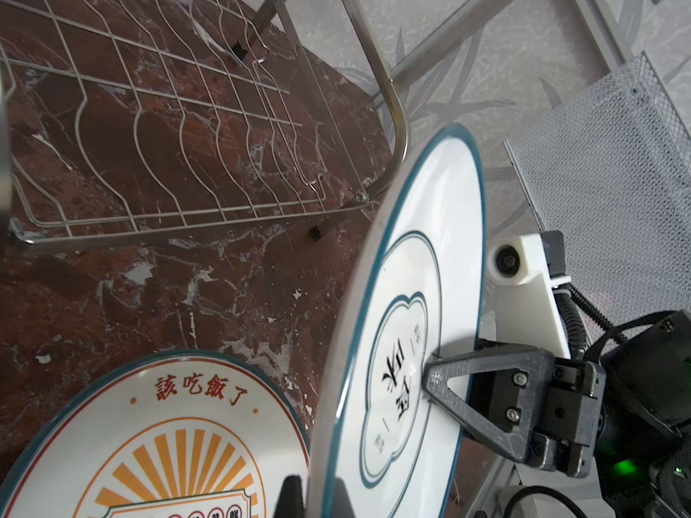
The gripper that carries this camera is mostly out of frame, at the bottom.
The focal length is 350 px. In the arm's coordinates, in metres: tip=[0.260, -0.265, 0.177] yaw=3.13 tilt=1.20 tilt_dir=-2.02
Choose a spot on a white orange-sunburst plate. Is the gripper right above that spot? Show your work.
White orange-sunburst plate: pixel (133, 506)
Where the gripper would land: (102, 515)
Gap right in the picture ≈ 0.015 m
Gap up in the picture ≈ 0.003 m
Picture right, in the arm's axes = (cos(yaw), sin(yaw)) = (cos(3.13), sin(3.13)) = (-1.000, 0.012)
Picture up, in the arm's axes = (-sin(yaw), cos(yaw)) = (-0.012, -1.000)
Move = gap right × picture right + gap up × picture up = 0.015 × (-1.000, 0.012) + 0.003 × (-0.012, -1.000) = (-0.015, -0.003) m
Goal = tip + move = (0.260, -0.265) + (-0.015, -0.003) = (0.245, -0.268) m
Length of the move = √((-0.015)² + (-0.003)²) = 0.015 m
Lined up (within 0.02 m)? 0.015 < 0.02, so yes
